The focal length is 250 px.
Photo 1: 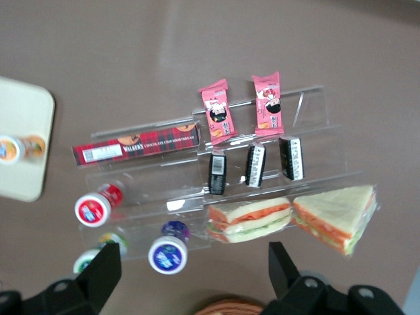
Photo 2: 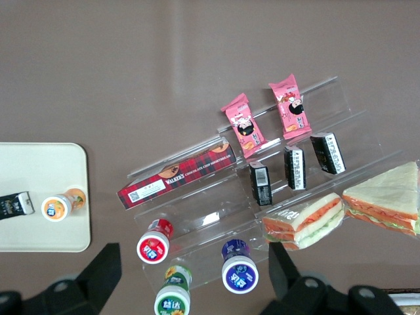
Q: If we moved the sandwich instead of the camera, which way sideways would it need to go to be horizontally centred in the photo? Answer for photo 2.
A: left
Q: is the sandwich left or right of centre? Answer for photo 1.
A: right
